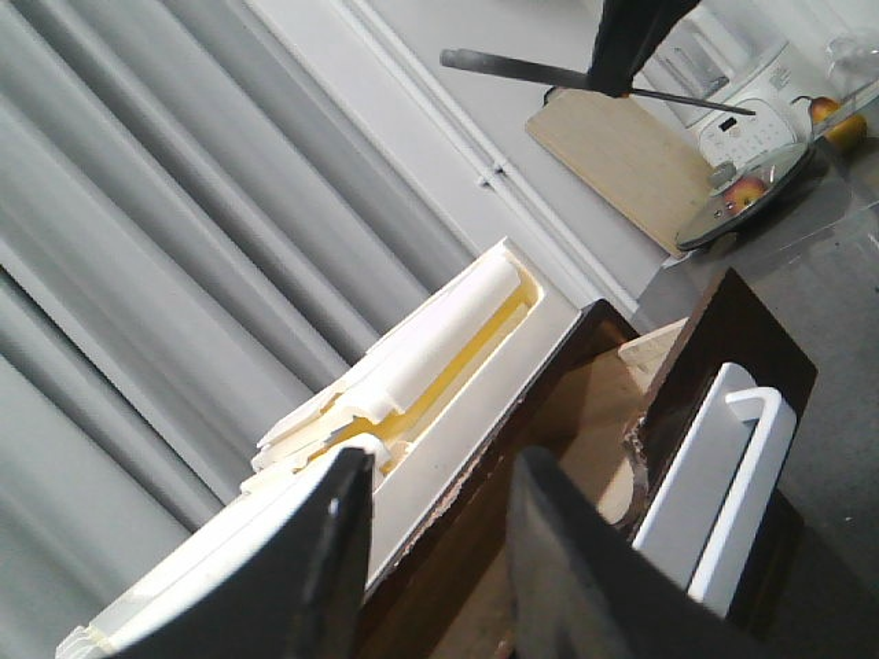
Fingertips: closer than 200 millimetres to the drawer located at column 611, row 404? Write 1 for yes and 0 for no.

0

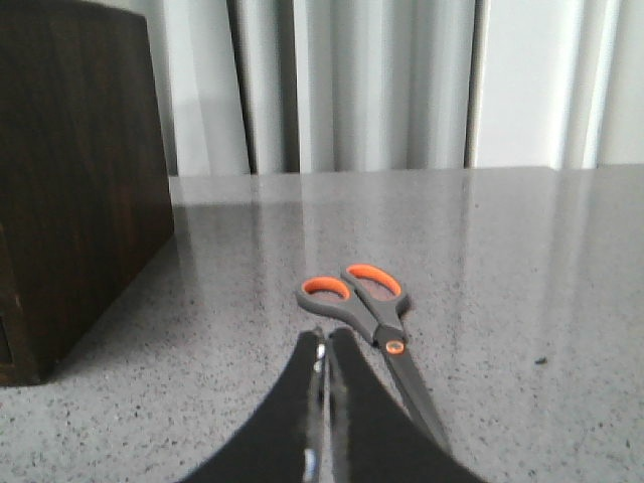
Fingertips: closer than 120 millimetres to the scissors? Write 1 for yes and 0 for no.

0

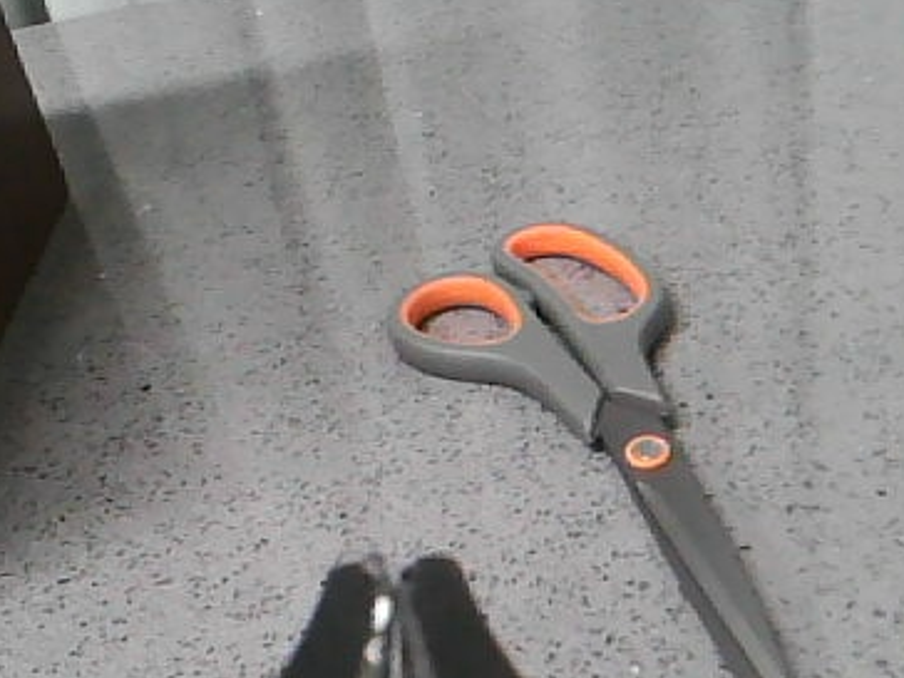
Fingertips: closer than 400 millimetres to the scissors located at column 572, row 353? Write 1 for yes and 0 for no.

1

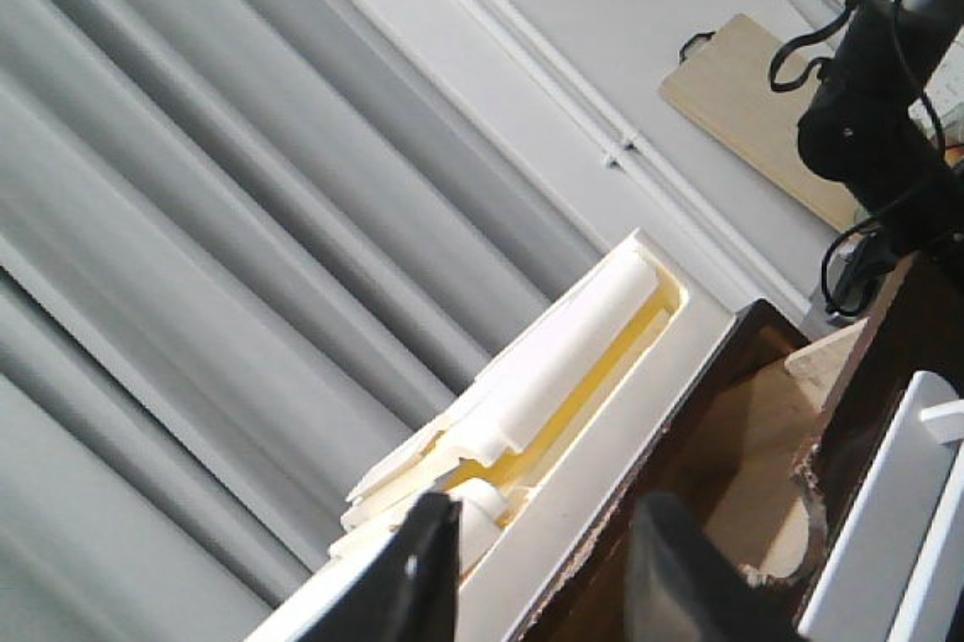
Fingertips: closer than 600 millimetres to the drawer located at column 766, row 448? Write 1 for yes and 0 for no.

1

